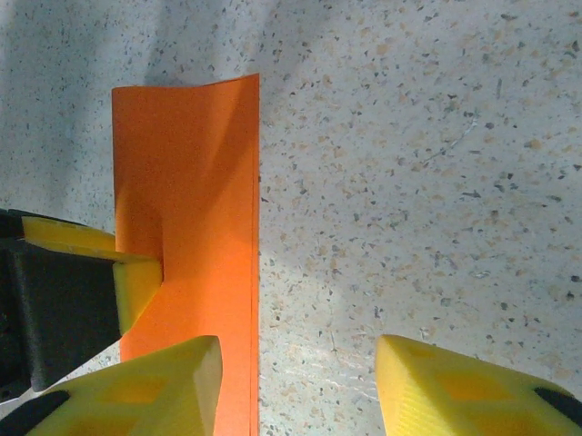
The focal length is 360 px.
I want to know how far point column 242, row 314 is from point column 225, row 335.
A) 3.2 cm B) 1.7 cm
-> B
Between point column 352, row 146 and point column 98, row 306, how far is it?
A) 12.5 cm B) 4.1 cm C) 7.1 cm
-> A
Not the pixel distance, the real one: how far is point column 336, row 394 from point column 428, row 75?
A) 7.5 cm B) 13.0 cm
-> B
